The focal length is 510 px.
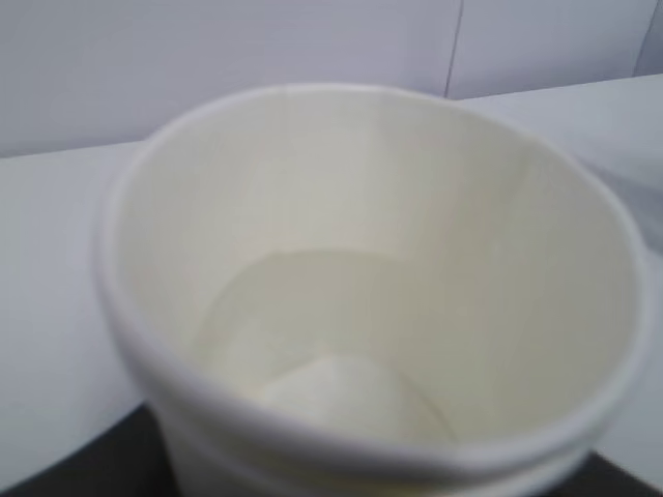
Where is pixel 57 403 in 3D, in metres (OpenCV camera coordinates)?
(-0.076, 0.048, 0.143)

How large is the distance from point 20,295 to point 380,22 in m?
0.293

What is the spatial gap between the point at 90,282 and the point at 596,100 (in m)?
0.467

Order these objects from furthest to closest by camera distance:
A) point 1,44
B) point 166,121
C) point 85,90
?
point 166,121 → point 85,90 → point 1,44

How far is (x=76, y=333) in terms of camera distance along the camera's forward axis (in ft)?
0.542

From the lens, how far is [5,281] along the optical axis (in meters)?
0.184

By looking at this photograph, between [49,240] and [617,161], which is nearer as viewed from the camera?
[49,240]

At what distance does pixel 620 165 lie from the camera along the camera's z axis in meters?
0.341

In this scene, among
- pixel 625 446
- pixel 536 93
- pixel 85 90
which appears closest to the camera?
pixel 625 446

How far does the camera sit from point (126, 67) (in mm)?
290

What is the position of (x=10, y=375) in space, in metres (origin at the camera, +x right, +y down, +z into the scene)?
(-0.093, 0.042, 0.149)

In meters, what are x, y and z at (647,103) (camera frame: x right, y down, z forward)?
(0.304, -0.124, 0.494)

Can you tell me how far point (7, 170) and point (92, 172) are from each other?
0.129 feet

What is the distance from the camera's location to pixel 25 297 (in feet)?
0.583

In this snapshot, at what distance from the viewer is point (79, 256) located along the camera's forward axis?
0.660ft

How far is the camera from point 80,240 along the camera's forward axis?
0.689 feet

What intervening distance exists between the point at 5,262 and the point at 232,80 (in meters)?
0.183

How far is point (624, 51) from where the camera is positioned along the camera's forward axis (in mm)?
557

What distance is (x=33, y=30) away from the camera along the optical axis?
256 mm

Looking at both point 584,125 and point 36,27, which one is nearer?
point 36,27

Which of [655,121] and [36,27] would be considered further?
[655,121]

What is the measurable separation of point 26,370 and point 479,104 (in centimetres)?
38.5

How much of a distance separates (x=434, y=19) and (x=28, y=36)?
0.275m
